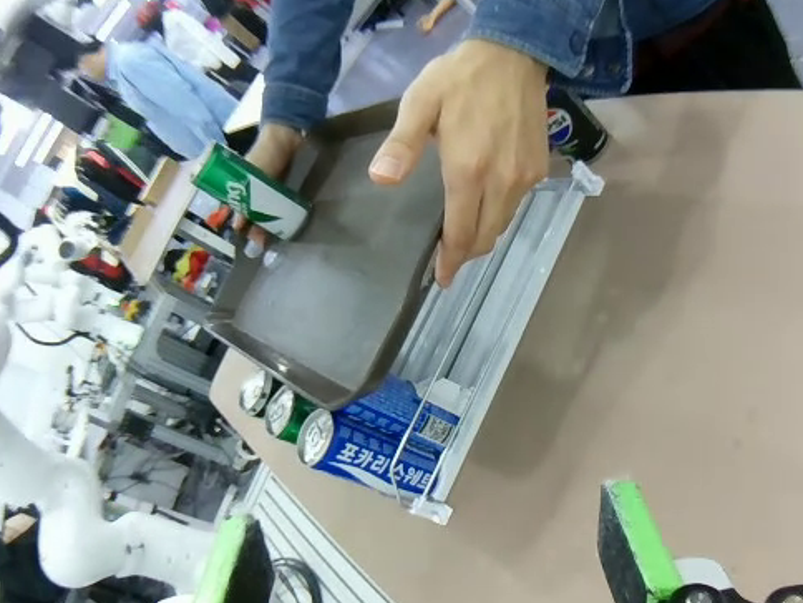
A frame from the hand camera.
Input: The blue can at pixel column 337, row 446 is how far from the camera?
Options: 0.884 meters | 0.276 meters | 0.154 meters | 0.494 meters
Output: 0.494 meters
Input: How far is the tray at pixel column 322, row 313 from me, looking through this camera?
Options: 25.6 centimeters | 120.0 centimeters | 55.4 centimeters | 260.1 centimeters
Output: 55.4 centimeters
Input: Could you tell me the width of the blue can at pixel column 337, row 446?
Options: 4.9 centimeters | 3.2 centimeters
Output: 4.9 centimeters
